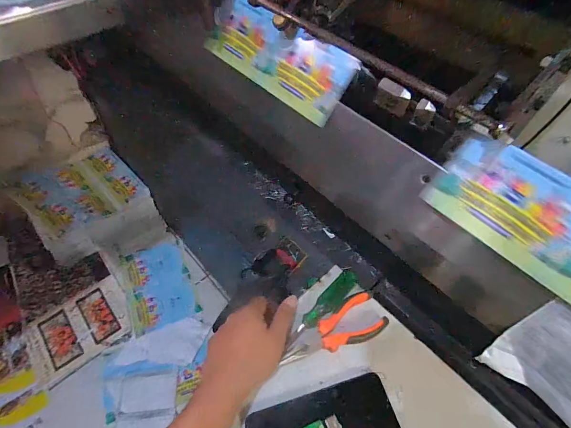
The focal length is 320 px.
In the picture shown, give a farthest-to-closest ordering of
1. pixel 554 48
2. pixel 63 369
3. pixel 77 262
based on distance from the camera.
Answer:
pixel 77 262
pixel 63 369
pixel 554 48

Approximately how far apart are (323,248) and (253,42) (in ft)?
1.347

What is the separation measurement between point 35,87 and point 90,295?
2.293 ft

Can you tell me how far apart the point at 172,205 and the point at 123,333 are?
1.523ft

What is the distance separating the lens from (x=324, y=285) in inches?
17.67

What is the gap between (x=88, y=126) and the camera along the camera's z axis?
118.3 cm

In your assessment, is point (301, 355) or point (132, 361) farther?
point (132, 361)

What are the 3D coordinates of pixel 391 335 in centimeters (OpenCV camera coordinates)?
(13.7, 15.7, 41.8)

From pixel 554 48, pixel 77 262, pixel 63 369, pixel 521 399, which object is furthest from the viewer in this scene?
pixel 77 262

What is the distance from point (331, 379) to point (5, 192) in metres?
1.287

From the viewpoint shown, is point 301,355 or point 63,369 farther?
point 63,369

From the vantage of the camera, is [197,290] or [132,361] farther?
[197,290]

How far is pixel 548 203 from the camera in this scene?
0.359 metres

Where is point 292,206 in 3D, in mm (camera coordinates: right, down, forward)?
(15, -16, 685)

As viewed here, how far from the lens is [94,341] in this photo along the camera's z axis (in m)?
1.008

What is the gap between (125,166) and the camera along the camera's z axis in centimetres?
122.4

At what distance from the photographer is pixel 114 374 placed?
3.146ft

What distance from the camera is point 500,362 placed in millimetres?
464

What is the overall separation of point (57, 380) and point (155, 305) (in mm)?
325

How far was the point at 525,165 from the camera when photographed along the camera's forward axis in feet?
1.212

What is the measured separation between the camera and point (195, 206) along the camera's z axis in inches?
47.80

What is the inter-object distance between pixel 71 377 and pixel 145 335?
0.221 m

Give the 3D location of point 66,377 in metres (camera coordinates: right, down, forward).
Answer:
(-0.649, 0.482, 0.952)
